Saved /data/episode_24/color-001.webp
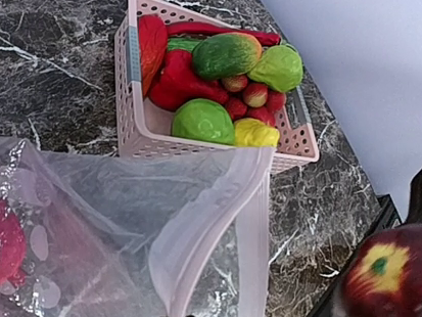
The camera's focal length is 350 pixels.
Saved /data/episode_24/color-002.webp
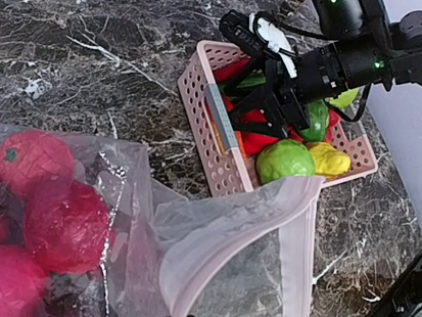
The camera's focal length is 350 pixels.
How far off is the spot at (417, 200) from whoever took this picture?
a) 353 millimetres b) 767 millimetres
b) 767 millimetres
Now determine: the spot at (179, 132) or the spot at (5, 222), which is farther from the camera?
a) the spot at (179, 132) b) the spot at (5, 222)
a) the spot at (179, 132)
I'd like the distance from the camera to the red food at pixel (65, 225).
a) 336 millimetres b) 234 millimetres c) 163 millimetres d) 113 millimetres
b) 234 millimetres
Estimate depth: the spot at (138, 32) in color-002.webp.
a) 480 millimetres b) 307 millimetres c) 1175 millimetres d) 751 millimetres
a) 480 millimetres
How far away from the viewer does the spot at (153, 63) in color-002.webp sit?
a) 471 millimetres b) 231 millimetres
a) 471 millimetres
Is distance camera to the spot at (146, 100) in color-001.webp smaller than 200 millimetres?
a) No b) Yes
a) No
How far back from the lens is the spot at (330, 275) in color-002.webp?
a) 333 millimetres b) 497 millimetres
b) 497 millimetres
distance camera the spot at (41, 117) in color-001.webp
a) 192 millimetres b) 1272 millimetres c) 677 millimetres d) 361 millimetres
d) 361 millimetres
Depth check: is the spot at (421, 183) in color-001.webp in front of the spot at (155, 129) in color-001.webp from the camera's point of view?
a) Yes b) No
a) Yes
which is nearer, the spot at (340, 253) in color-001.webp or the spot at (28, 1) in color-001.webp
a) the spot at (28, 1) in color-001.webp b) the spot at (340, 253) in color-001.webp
a) the spot at (28, 1) in color-001.webp
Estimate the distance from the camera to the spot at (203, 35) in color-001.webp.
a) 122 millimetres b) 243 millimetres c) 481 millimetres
c) 481 millimetres
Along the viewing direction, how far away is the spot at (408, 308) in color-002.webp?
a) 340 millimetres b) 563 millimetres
b) 563 millimetres
